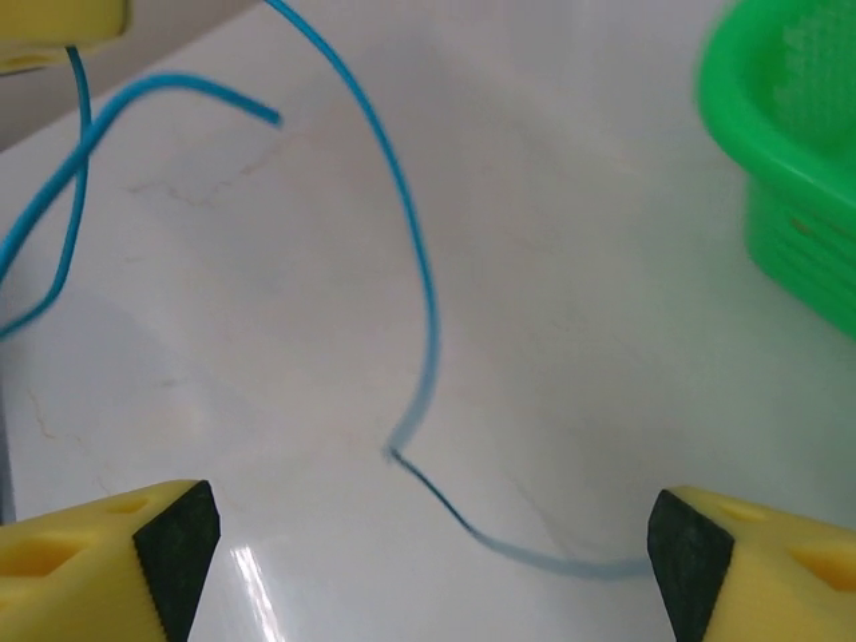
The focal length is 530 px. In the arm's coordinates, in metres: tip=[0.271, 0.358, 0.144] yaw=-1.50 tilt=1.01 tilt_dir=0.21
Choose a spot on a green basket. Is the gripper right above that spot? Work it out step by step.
Green basket: at (777, 79)
Where the gripper would land: (500, 573)
Offset right in the picture ~ 0.123 m
Offset up in the picture ~ 0.165 m
Picture right, in the arm's axes = (cos(yaw), sin(yaw)) = (cos(-1.50), sin(-1.50)) = (0.071, -0.997)
Picture up, in the arm's axes = (-sin(yaw), cos(yaw)) = (0.997, 0.071)
Move = offset right * picture right + offset up * picture up = 0.123 * (0.071, -0.997) + 0.165 * (0.997, 0.071) = (0.173, -0.111) m
New position = tip + move = (0.271, 0.358) + (0.173, -0.111) = (0.444, 0.247) m
Distance to move = sqrt(0.173**2 + (-0.111)**2) = 0.206 m
Lined up (within 0.02 m)? 0.206 >= 0.02, so no
